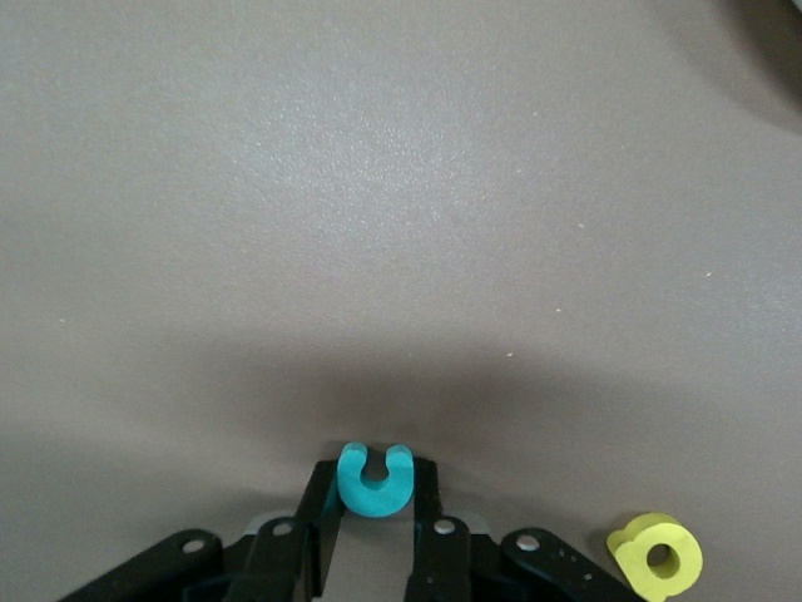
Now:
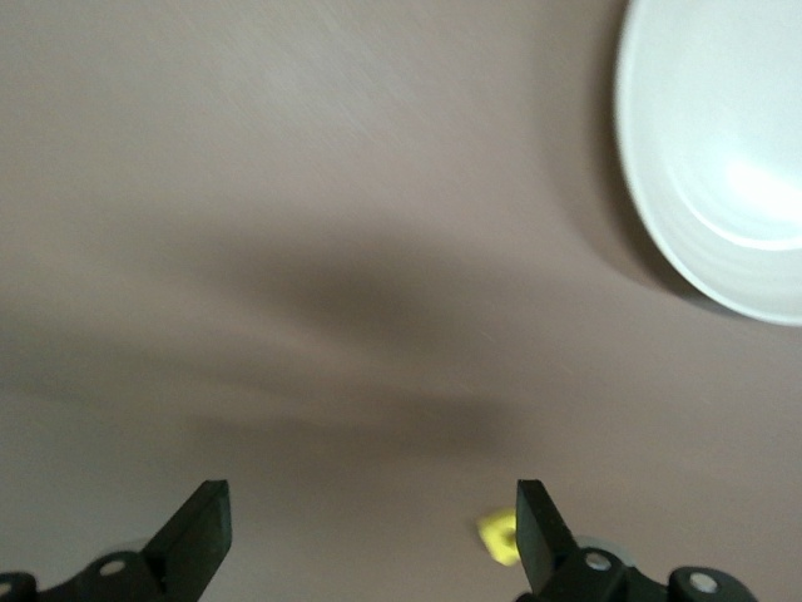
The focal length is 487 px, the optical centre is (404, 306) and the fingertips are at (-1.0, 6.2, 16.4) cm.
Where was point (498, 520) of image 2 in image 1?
[640, 534]
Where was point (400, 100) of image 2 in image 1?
out of view
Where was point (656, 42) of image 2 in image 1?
out of view
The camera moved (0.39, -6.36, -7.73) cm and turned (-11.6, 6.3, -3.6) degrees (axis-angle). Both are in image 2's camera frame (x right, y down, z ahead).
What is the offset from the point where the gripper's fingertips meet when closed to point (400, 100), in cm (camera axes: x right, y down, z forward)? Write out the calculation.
Match in image 1: out of view, so can't triangulate
Depth: about 19.3 cm
Right of the camera = (x - centre x) * depth / focal length = (400 - 404) * 19.3 / 487 = -0.2 cm
Down from the camera = (y - centre y) * depth / focal length = (100 - 306) * 19.3 / 487 = -8.2 cm
From the fingertips = (right, down, depth) - fingertips = (-0.2, -8.2, 19.3) - (-1.0, 6.2, 16.4) = (0.8, -14.4, 2.9) cm
Would the fingertips close on that exact spot? no
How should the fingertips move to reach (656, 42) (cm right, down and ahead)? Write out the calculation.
Match in image 1: out of view, so can't triangulate
Depth: about 18.3 cm
Right of the camera: about 9.5 cm
Down from the camera: about -10.1 cm
From the fingertips = (right, down, depth) - fingertips = (9.5, -10.1, 18.3) - (-1.0, 6.2, 16.4) = (10.5, -16.3, 1.9) cm
Would the fingertips close on that exact spot? no
